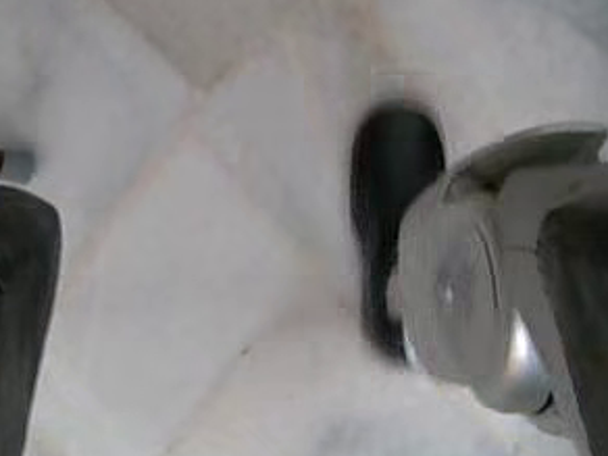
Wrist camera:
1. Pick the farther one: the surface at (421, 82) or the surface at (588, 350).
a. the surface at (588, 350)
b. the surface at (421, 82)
b.
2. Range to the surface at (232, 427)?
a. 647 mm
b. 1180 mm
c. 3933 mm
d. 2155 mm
a.
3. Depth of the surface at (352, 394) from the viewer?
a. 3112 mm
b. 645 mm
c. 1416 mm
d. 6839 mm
b.
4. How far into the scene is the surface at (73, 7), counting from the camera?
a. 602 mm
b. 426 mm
a.
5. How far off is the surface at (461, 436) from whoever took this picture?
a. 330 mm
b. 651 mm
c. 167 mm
b.
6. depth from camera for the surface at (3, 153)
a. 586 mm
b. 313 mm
a.
